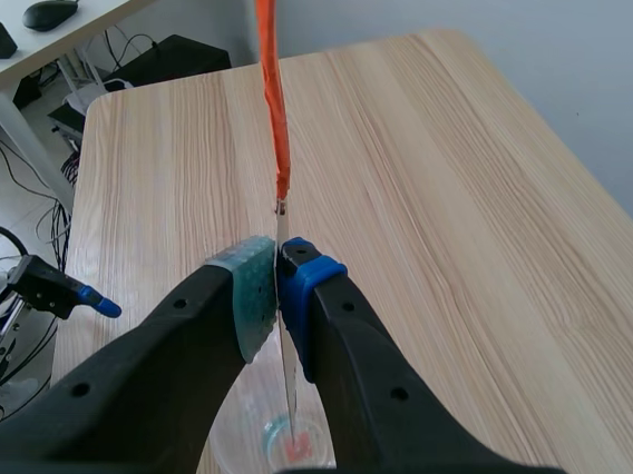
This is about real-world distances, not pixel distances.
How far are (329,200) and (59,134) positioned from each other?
898mm

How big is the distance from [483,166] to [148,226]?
0.40 meters

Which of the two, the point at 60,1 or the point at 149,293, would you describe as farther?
the point at 60,1

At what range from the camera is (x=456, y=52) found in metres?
0.67

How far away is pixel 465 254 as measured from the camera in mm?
447

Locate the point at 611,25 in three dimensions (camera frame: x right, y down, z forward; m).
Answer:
(0.439, -0.316, 0.644)

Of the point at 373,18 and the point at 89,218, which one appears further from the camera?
the point at 373,18

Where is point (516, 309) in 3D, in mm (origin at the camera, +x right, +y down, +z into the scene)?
(188, 69, 406)

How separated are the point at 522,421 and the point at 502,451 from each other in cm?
3.1

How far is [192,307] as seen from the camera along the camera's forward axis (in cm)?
8.7

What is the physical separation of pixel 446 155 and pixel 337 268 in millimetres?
471

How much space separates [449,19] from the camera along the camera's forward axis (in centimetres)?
79.2

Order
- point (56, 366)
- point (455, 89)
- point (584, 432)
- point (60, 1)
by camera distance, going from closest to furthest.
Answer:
point (584, 432) < point (56, 366) < point (455, 89) < point (60, 1)

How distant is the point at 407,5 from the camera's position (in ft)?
2.72

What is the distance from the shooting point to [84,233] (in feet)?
1.62

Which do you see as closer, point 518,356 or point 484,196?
point 518,356

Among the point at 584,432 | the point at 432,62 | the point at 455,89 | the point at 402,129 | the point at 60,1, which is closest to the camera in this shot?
the point at 584,432

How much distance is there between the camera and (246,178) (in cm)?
53.3

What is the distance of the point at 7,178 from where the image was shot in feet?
5.14

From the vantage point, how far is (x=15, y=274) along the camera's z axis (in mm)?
333

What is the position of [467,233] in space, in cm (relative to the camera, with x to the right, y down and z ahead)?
(16.1, -0.4, 46.3)

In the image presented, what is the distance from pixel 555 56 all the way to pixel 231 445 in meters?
0.75

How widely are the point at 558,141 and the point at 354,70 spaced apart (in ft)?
0.99
